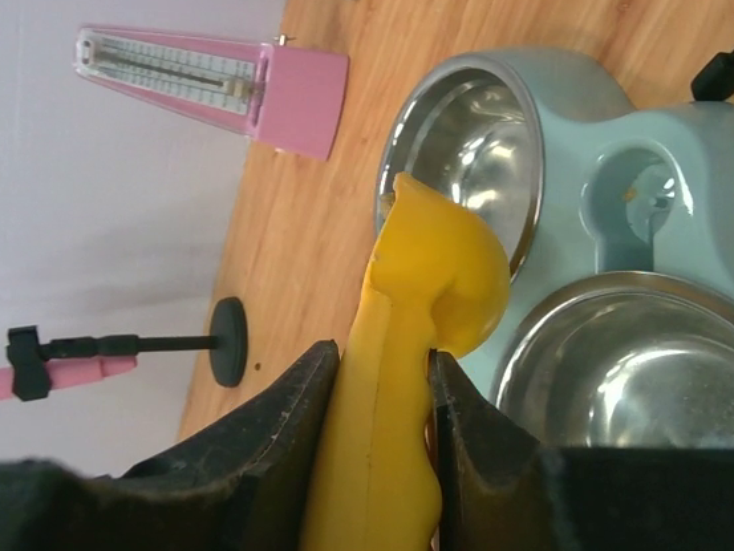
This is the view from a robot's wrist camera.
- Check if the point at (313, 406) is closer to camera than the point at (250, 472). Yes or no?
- no
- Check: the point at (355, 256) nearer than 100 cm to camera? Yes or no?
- yes
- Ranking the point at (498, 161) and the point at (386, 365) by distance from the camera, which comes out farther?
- the point at (498, 161)
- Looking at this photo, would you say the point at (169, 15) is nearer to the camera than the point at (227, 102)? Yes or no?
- no
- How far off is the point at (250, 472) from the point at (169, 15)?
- 63.4 cm
